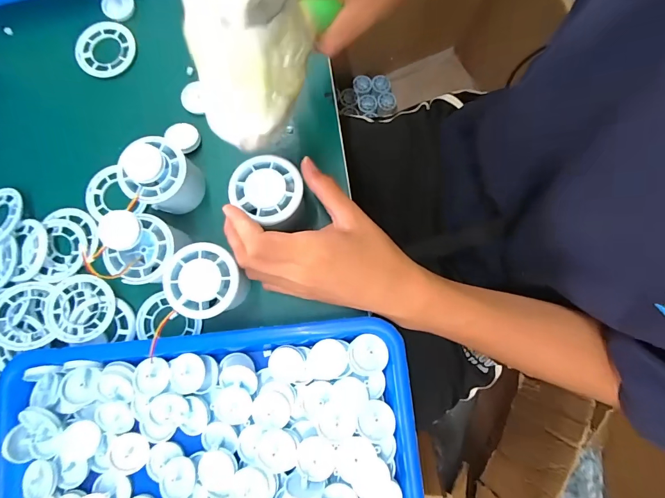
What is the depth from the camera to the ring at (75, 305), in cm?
32.0
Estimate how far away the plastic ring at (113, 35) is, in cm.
36.4
